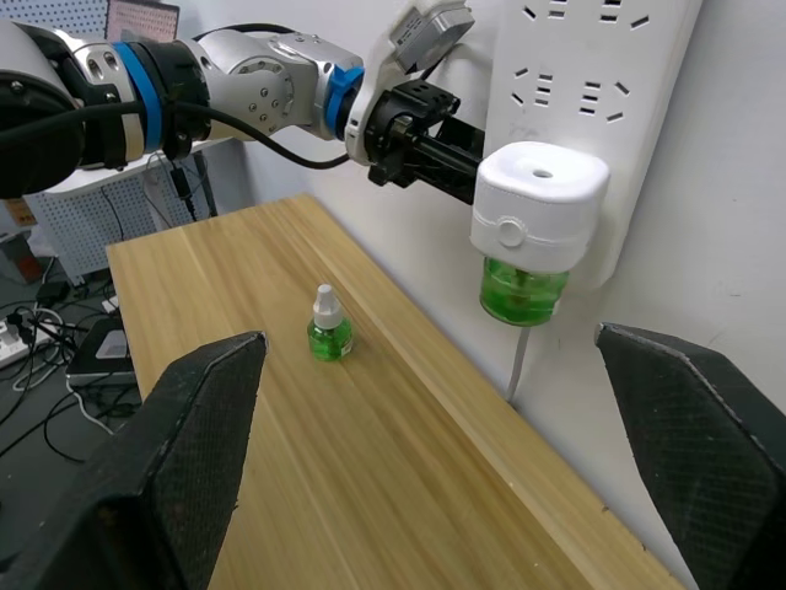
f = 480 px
### From the camera's view, to catch the spare bottle seen at (328, 330) before it topples sideways into the heater, put the support on its right or left side?
A) left
B) right
B

### Using a camera frame where z increases straight out from the lens, is the z value of the heater larger than that of the spare bottle seen at (328, 330)?
A) no
B) yes
A

### If the image is given a quarter turn clockwise, would the heater end up below or above the spare bottle seen at (328, 330)?
A) above
B) below
B

### After exchanging the positions of the spare bottle seen at (328, 330) and the heater, would the camera see the heater as the more distant of the two?
A) yes
B) no
A

